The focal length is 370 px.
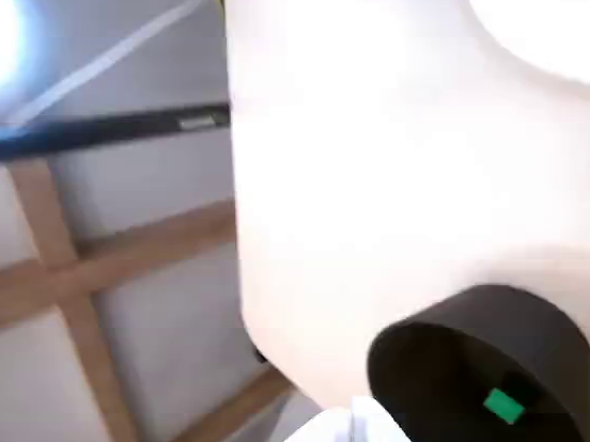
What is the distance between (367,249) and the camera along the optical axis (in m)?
0.32

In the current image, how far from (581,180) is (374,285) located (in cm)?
16.0

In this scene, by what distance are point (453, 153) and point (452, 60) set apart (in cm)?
5.4

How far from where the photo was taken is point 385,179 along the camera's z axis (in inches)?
11.48

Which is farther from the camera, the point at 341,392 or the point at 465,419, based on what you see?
the point at 341,392

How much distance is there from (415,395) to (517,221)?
0.14 m

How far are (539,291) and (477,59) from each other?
14.5cm

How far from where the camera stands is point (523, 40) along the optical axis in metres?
0.21

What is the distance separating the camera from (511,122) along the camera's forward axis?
0.749 ft

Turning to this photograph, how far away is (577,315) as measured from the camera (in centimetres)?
23.6

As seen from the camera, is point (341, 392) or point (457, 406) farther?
point (341, 392)

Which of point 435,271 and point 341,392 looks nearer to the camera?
point 435,271

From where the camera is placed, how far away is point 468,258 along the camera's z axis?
26.7 cm

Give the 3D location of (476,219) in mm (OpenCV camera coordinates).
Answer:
(117, 0, 256)

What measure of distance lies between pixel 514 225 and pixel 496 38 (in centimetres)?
10.7

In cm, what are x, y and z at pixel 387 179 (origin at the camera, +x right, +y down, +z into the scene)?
(6.9, -3.0, 29.1)

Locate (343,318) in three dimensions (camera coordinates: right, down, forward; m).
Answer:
(0.048, 0.097, 0.365)

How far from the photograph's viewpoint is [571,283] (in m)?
0.23

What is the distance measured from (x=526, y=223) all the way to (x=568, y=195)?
0.085 ft

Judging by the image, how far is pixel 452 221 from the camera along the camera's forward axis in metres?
0.27

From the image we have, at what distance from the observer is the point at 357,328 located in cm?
35.7
